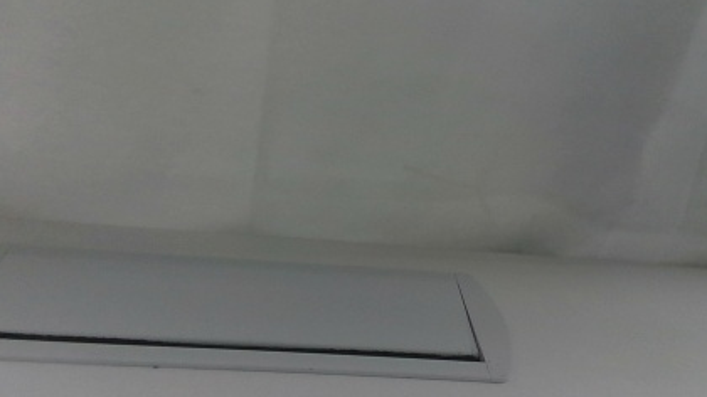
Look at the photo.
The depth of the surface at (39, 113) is 0.51 m.
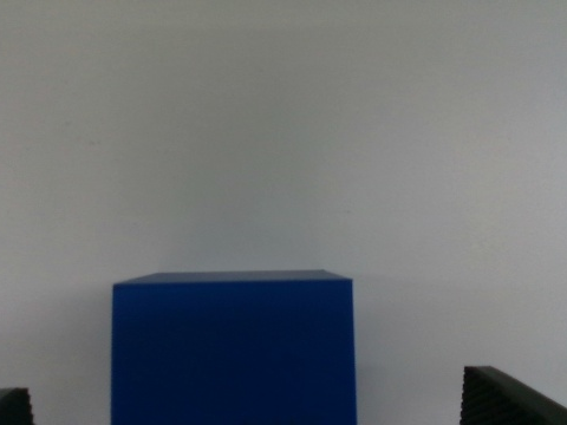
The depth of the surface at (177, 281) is 0.14 m.
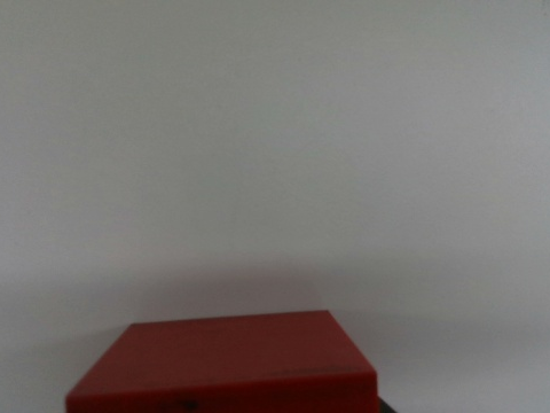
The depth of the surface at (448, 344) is 0.13 m.
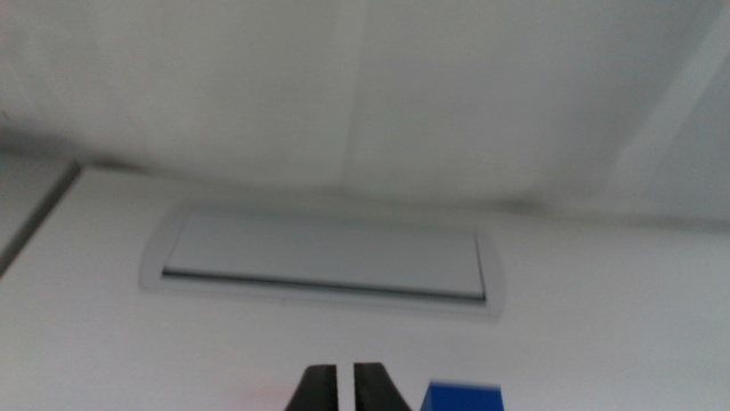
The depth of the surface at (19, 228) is 0.51 m.
